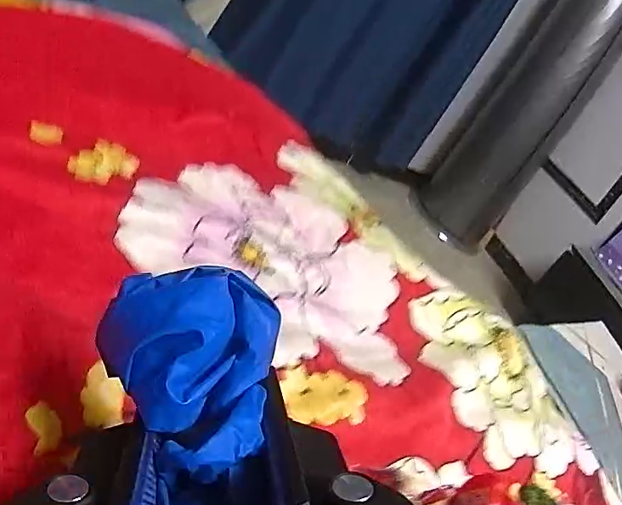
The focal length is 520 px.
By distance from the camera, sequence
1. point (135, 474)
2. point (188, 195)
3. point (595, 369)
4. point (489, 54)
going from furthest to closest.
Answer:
point (489, 54) > point (595, 369) > point (188, 195) > point (135, 474)

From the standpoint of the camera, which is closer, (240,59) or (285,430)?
(285,430)

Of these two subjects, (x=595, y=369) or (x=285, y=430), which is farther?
(x=595, y=369)

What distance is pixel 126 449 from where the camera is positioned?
82mm

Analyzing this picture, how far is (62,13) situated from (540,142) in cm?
218.0

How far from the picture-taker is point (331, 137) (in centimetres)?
210.2

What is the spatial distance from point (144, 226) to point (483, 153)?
2.22 metres

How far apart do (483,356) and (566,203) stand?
2296 mm

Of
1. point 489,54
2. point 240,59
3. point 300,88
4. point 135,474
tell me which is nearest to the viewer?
point 135,474

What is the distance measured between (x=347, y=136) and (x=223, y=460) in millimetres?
2127

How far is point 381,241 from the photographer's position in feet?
1.18

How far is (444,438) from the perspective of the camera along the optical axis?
25.8cm

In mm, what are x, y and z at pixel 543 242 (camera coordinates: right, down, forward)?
(1146, -55, 2387)

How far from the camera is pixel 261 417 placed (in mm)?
98

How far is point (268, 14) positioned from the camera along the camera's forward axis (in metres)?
1.58

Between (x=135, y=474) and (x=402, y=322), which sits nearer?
(x=135, y=474)

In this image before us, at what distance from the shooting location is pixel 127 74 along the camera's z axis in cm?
34.5

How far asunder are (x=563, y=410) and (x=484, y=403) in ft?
1.97

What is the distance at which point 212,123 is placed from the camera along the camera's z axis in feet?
1.16

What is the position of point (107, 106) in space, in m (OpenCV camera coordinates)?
(-0.126, -0.094, 0.305)

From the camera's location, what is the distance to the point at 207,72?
1.406 ft

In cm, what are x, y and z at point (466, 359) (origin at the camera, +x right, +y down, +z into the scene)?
(9.8, 6.5, 31.3)

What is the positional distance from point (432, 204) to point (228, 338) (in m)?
2.40
